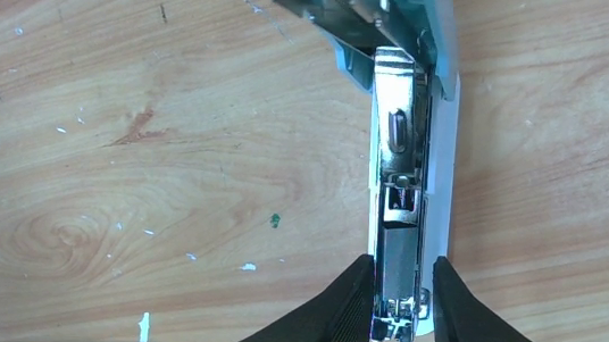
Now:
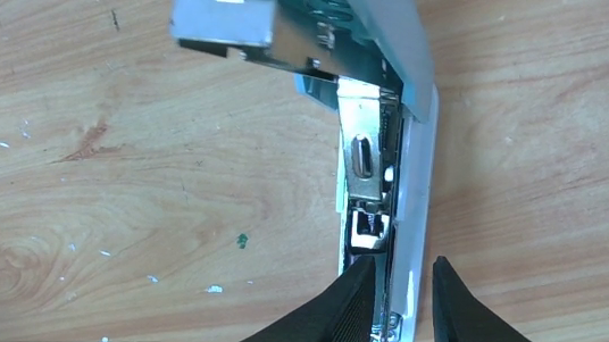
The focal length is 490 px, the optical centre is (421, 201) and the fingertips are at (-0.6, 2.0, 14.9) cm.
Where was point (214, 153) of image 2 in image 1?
[250, 137]
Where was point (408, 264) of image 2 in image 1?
[437, 239]
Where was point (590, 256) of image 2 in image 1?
[608, 236]
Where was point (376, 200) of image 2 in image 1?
[408, 174]
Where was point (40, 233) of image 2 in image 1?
[90, 213]
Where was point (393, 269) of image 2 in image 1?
[424, 243]
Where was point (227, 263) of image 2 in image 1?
[261, 241]
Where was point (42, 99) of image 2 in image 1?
[96, 87]
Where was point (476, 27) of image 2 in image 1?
[498, 15]
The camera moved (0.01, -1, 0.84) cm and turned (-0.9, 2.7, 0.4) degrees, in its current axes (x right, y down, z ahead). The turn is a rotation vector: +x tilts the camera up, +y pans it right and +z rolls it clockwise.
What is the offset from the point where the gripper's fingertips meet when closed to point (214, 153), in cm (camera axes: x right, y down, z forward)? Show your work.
Match in image 1: (250, 137)
Lens distortion: small
Corrected for the turn = (250, 137) rotated by (0.9, -2.7, -0.4) degrees = (223, 129)
Shift in y = 129 - 153 = -24 px
Pixels from centre = 129 - 201 = -72 px
Depth = (focal length * move down - pixels from centre * move ahead) / shift = (490 * (-1) - (-72) * 0.84) / (-24) = (-490 - (-60.48)) / (-24) = -429.52 / (-24) = 17.9 cm
Right of the camera = (x - centre x) * depth / focal length = (214 - 421) * 17.9 / 490 = -7.6 cm
Down from the camera = (y - centre y) * depth / focal length = (153 - 201) * 17.9 / 490 = -1.8 cm
Offset = (right, down, depth) - fingertips = (-7.6, -1.8, 17.9) - (-0.6, 2.0, 14.9) = (-7.0, -3.8, 3.0) cm
Is that point where the fingertips would close? no
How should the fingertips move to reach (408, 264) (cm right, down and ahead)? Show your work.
Match in image 1: (437, 239)
Lens distortion: small
Corrected for the turn = (437, 239) rotated by (0.9, -2.7, -0.4) degrees = (414, 231)
Shift in y = 231 - 264 = -33 px
Pixels from centre = 231 - 201 = 30 px
Depth = (focal length * move down - pixels from centre * move ahead) / shift = (490 * (-1) - 30 * 0.84) / (-33) = (-490 - 25.2) / (-33) = -515.2 / (-33) = 15.6 cm
Right of the camera = (x - centre x) * depth / focal length = (408 - 421) * 15.6 / 490 = -0.4 cm
Down from the camera = (y - centre y) * depth / focal length = (264 - 201) * 15.6 / 490 = 2.0 cm
Offset = (right, down, depth) - fingertips = (-0.4, 2.0, 15.6) - (-0.6, 2.0, 14.9) = (0.2, 0.0, 0.7) cm
Is that point where the fingertips would close? yes
